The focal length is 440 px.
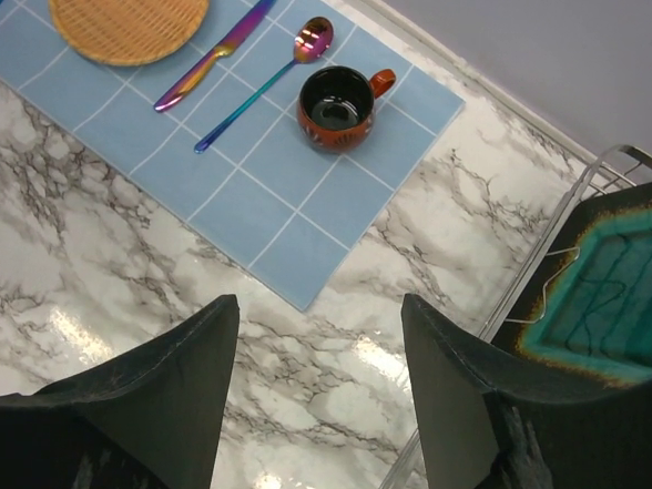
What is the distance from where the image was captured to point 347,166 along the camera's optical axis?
0.482 meters

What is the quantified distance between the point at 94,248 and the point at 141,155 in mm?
111

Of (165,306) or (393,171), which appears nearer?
(165,306)

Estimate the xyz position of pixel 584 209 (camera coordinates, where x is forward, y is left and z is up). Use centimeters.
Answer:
(42.0, -25.5, 3.5)

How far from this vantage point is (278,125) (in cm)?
49.0

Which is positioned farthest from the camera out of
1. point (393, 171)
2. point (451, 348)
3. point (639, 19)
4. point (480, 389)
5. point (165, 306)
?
point (393, 171)

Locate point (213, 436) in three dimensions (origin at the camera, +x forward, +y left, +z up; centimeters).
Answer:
(11.7, 3.0, -5.2)

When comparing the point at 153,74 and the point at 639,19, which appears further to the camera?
the point at 153,74

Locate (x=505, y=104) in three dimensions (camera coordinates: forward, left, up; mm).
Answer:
(503, -210, 163)

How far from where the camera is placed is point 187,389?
0.099 metres

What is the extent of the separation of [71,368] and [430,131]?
0.456 metres

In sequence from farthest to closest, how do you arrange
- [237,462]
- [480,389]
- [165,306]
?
[165,306]
[237,462]
[480,389]

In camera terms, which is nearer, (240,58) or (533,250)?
(533,250)

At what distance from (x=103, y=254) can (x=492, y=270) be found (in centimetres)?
41.4

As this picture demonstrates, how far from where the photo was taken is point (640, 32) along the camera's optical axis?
1.183 feet

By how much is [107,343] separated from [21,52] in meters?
0.348

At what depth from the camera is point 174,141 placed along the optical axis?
48.5 centimetres

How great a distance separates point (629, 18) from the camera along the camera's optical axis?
0.356m

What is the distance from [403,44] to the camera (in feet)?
1.687

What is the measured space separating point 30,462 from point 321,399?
403mm

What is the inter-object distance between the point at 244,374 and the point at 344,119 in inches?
11.34

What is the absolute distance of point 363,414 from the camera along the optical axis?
433 mm

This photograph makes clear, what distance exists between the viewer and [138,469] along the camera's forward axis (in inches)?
2.95
